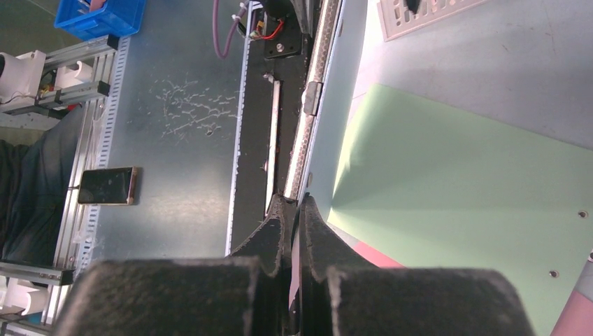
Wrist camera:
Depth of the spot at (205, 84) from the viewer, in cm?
Somewhere near 59.0 centimeters.
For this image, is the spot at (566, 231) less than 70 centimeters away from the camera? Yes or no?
yes
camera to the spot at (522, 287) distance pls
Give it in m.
Roughly 0.331 meters.
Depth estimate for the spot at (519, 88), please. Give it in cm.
I'd estimate 38.1 centimeters.
